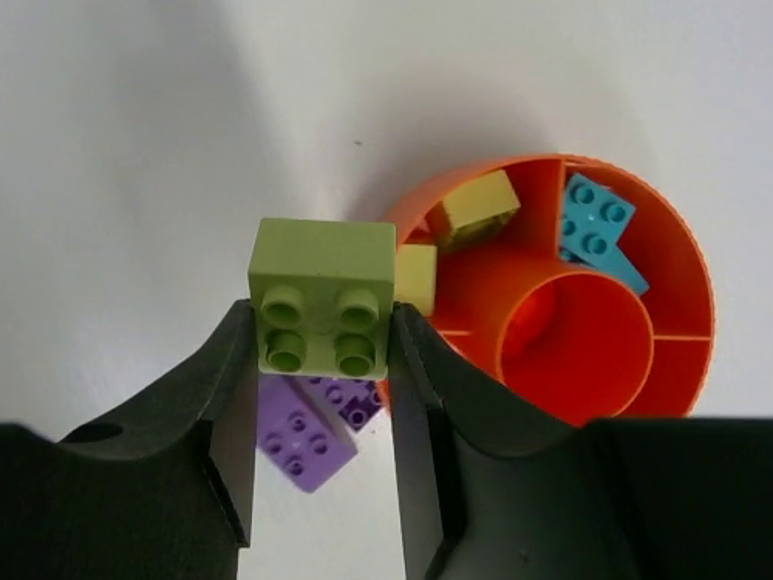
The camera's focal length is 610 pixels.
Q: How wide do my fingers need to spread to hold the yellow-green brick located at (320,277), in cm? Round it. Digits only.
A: 3
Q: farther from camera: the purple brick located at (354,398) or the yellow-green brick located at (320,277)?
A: purple brick
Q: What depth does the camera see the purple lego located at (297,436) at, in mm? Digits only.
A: 303
